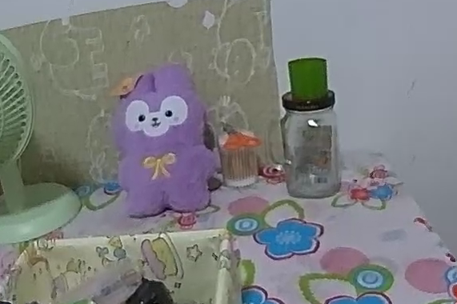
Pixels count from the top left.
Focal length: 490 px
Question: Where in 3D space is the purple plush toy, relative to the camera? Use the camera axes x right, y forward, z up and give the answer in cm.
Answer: [-10.3, 68.3, 5.7]

